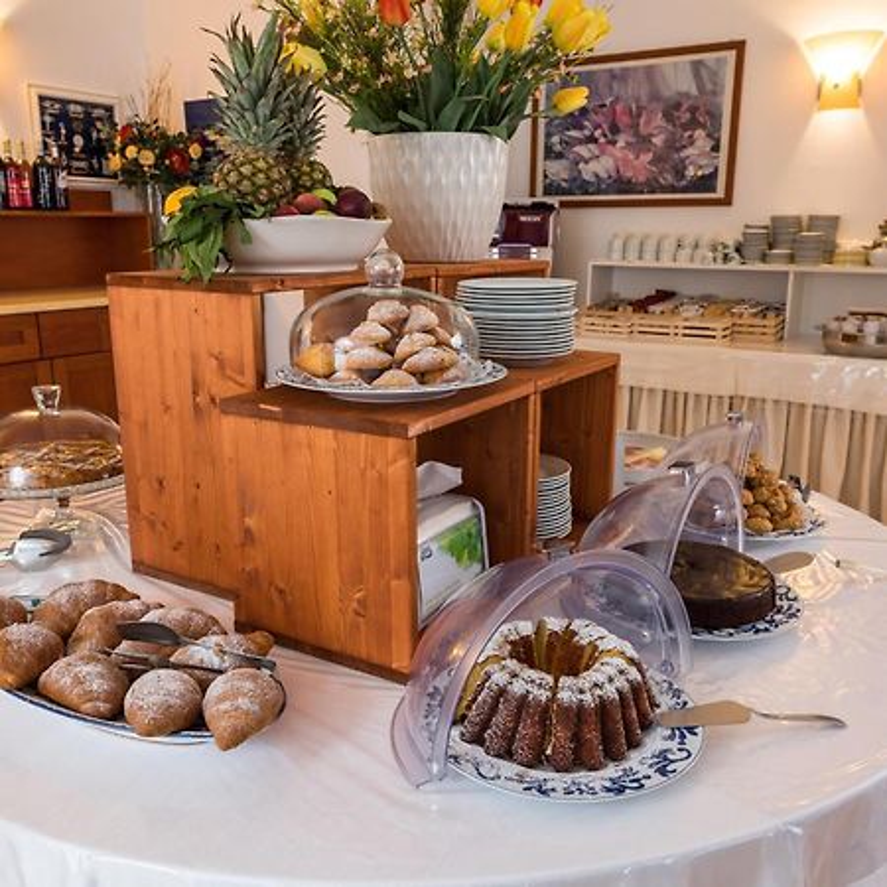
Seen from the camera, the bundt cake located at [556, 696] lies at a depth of 1.56 meters.
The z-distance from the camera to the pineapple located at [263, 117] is 2.13 meters.
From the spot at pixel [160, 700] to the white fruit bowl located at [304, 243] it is 0.78 meters.
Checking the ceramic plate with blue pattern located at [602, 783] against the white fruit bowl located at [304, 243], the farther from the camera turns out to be the white fruit bowl.
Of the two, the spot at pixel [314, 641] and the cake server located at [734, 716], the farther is the spot at pixel [314, 641].
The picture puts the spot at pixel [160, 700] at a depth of 1.55 meters.
